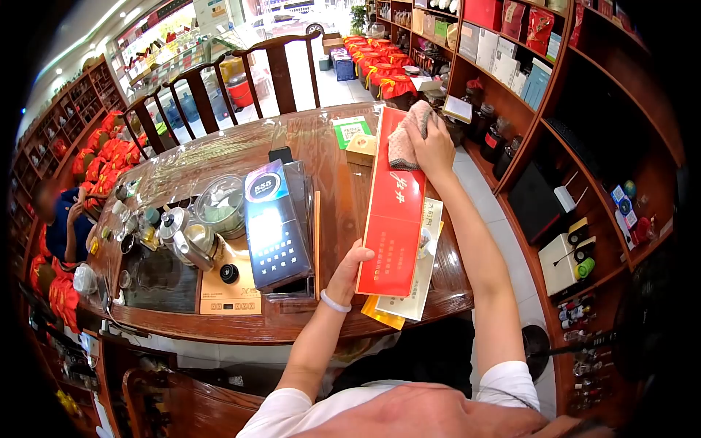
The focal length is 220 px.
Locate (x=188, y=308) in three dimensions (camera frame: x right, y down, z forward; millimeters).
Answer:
(-442, 248, 462)

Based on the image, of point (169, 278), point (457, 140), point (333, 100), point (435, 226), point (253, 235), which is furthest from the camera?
point (333, 100)

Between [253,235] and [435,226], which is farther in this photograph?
[435,226]

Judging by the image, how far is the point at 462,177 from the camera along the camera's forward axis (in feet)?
5.623

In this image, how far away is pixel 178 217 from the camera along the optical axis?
451 millimetres

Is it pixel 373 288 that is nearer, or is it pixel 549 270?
pixel 373 288

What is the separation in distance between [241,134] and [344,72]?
78.37 inches

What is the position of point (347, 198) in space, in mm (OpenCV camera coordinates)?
(-3, -53, 590)

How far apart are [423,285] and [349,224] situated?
0.236m

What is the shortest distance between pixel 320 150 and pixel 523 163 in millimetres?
1173

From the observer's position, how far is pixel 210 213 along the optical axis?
0.519 m

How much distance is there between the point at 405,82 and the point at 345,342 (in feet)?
6.006

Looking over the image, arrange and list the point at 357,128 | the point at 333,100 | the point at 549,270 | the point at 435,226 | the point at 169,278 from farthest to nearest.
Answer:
the point at 333,100 → the point at 549,270 → the point at 357,128 → the point at 169,278 → the point at 435,226

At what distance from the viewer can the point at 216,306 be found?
47.3cm

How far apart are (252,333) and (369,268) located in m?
0.306

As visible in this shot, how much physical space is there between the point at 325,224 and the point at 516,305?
45.1 centimetres

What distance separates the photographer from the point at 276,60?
0.949m

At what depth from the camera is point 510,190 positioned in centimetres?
122.7

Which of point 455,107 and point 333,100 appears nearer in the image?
point 455,107

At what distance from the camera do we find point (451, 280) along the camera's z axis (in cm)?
45.8

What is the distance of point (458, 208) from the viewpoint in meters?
0.326

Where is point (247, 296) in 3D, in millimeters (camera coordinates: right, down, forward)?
(-248, 191, 486)

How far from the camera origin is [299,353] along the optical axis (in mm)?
351
